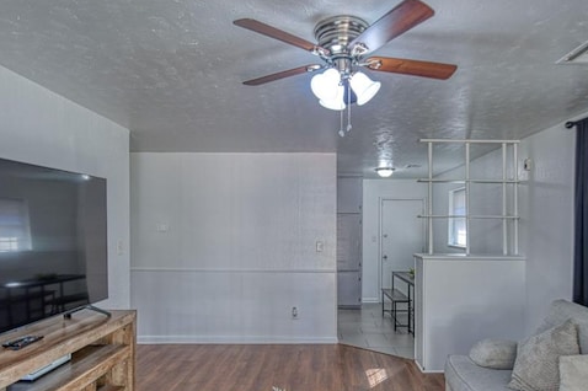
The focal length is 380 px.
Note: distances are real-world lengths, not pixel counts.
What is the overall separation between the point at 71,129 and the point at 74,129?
0.03 meters

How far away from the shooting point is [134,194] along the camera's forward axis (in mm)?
4893

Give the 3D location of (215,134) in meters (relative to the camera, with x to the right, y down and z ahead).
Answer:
(-0.77, -0.60, 3.87)

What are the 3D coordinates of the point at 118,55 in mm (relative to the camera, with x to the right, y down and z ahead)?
(-913, -727, 2074)

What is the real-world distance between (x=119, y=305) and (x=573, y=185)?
4.01 meters

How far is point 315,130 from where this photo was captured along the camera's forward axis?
3669 mm

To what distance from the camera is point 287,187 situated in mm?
4806

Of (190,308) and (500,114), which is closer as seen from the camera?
(500,114)

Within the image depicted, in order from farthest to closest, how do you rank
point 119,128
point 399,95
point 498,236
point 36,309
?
point 498,236
point 119,128
point 399,95
point 36,309

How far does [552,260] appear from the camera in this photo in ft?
10.9

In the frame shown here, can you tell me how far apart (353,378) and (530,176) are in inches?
106

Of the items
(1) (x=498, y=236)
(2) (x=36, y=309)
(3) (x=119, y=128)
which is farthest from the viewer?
(1) (x=498, y=236)

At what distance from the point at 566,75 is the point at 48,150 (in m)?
3.31

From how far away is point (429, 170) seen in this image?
3695 mm

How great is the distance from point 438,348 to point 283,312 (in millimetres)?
1890

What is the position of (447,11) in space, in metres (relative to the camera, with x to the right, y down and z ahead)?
(0.64, -0.76, 1.58)

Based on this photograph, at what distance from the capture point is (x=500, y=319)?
3710 millimetres

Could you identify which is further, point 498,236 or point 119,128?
point 498,236

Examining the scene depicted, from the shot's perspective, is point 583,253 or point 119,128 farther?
point 119,128

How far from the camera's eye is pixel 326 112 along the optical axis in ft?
10.0

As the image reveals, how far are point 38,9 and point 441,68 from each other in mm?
1693

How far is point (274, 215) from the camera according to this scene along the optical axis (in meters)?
4.81

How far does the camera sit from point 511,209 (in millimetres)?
4141
